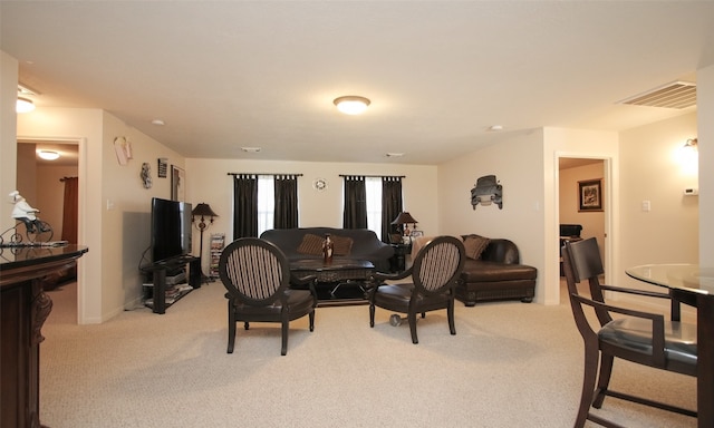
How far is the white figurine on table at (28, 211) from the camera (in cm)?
177.4
